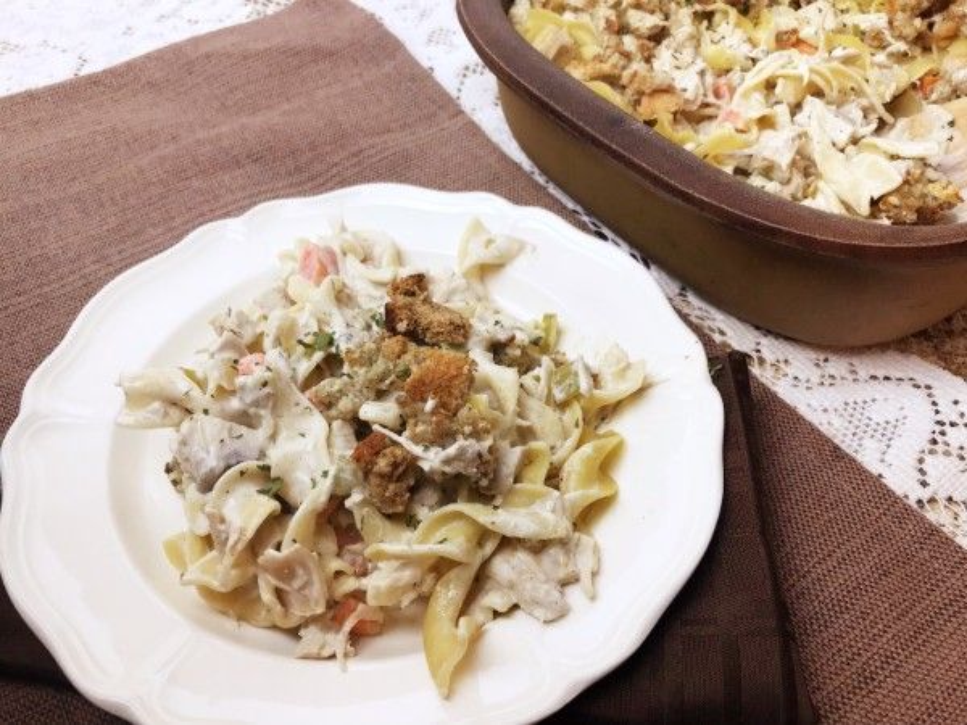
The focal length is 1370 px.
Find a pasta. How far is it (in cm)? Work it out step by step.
Position in the image: (384, 451)
Edge pixels: (123, 422), (616, 447)
Size in the image = √((616 − 123)² + (447 − 422)²) = 494 px
Actual size ≈ 17.5 cm
Distance = focal length × actual size ÷ size in the image = 1370 × 17.5 ÷ 494 = 48.5 cm
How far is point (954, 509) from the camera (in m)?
0.524
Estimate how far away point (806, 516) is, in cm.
51.9
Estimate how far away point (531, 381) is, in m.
0.521
